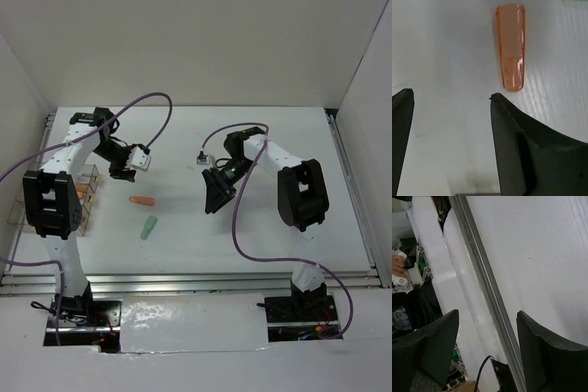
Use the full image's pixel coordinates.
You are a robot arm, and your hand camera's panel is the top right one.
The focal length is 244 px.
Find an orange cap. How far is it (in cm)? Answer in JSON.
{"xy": [510, 47], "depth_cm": 23.1}
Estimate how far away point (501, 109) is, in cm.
11.6
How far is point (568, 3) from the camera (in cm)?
22.1
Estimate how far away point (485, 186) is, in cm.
28.6
